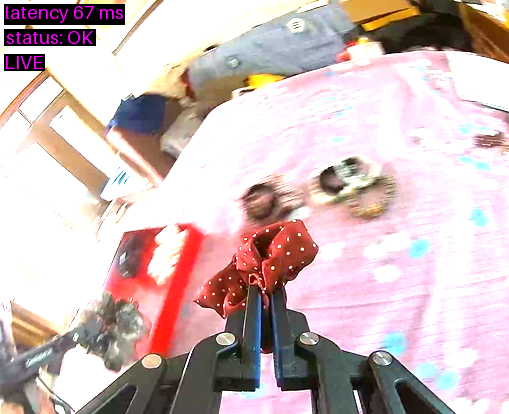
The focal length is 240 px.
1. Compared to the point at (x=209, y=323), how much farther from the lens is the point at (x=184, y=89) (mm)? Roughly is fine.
1628
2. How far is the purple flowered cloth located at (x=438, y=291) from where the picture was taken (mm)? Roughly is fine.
159
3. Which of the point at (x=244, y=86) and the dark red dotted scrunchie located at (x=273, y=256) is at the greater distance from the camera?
point at (x=244, y=86)
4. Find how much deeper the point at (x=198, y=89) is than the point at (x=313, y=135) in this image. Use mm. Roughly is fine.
1437
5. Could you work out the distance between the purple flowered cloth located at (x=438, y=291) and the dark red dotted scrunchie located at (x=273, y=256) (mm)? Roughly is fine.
176
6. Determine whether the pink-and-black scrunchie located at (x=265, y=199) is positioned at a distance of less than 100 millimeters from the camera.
no
